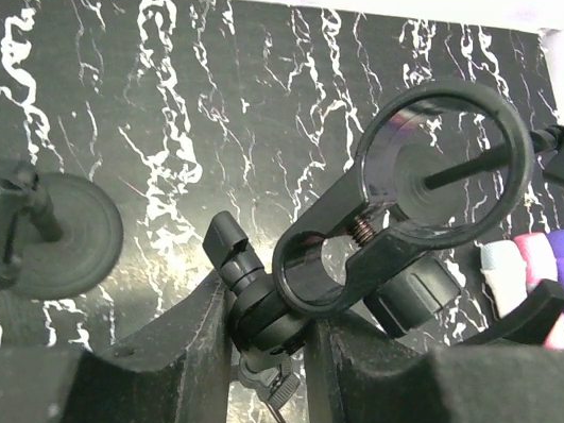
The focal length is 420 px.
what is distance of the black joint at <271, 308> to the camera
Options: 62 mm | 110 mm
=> 110 mm
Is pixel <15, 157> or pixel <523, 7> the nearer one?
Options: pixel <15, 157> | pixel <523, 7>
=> pixel <15, 157>
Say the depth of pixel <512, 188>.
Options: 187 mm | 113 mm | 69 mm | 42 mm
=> 69 mm
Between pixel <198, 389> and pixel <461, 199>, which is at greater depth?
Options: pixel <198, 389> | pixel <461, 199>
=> pixel <461, 199>
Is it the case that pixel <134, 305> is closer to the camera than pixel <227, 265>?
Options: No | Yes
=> No
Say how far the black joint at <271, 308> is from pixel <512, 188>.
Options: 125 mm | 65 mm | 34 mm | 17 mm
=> 65 mm
